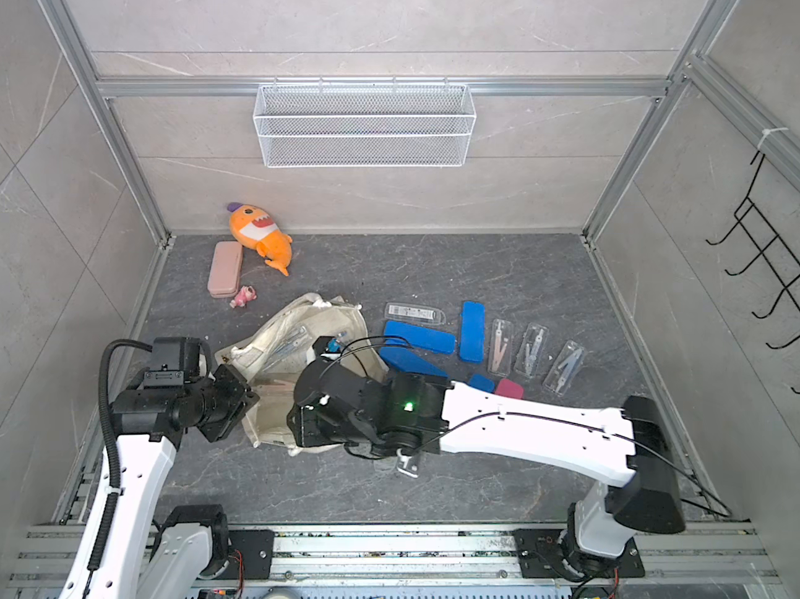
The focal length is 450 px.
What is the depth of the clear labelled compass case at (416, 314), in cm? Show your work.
Edges: (387, 314), (446, 314)
Real size ≈ 13.9 cm
Size in the image = 446 − 387 = 59 px
Depth = focal length × real size ÷ size in the image = 450 × 13.9 ÷ 59 = 106.0 cm
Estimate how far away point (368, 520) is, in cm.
78.8
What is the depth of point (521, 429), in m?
0.452
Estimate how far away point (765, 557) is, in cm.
75.7
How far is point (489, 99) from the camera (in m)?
0.985
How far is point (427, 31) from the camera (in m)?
0.862
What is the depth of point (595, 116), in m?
1.013
